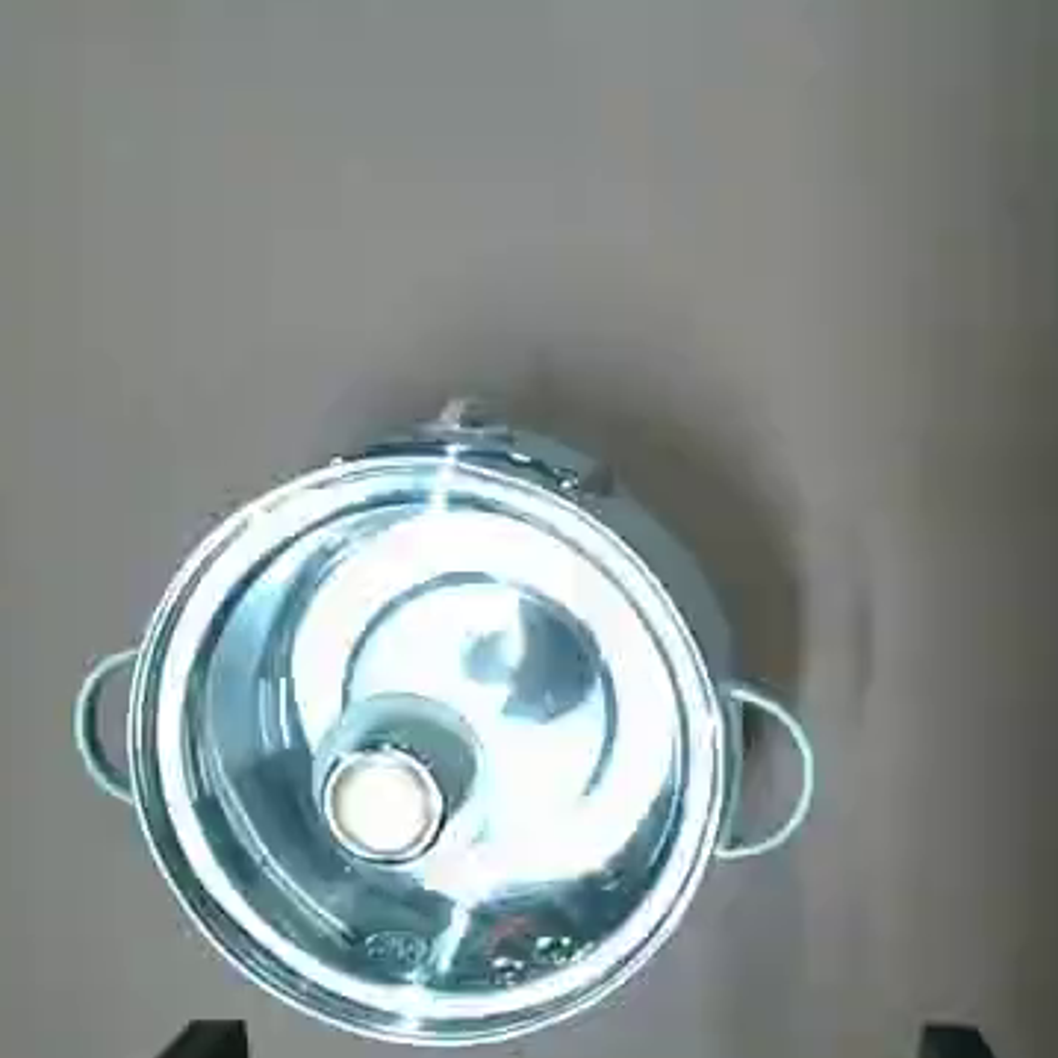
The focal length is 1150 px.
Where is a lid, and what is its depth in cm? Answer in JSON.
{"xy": [428, 755], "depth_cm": 41.6}
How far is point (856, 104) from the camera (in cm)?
53.4
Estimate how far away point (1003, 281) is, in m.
0.54
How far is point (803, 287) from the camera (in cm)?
55.0
